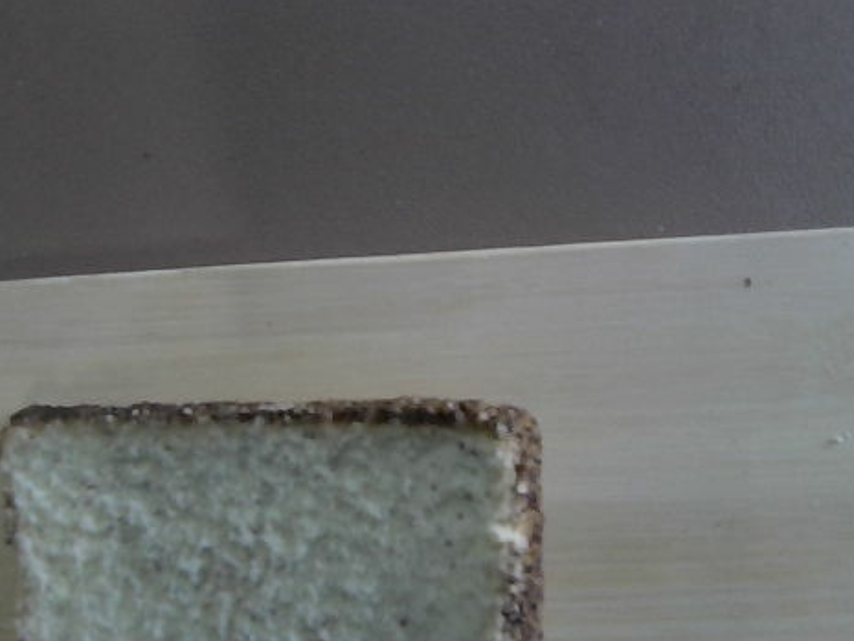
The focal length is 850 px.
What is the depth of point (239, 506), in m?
0.136
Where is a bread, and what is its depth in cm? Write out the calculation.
Location: (269, 583)
Edge pixels: (23, 579), (541, 569)
Size in pixels = √((541 - 23)² + (579 - 569)²) = 518 px
Physical size ≈ 8.4 cm
Distance from the camera = focal length · physical size / size in pixels = 850 · 8.4 / 518 = 13.8 cm
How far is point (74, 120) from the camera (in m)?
0.204
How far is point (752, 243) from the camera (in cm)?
17.9
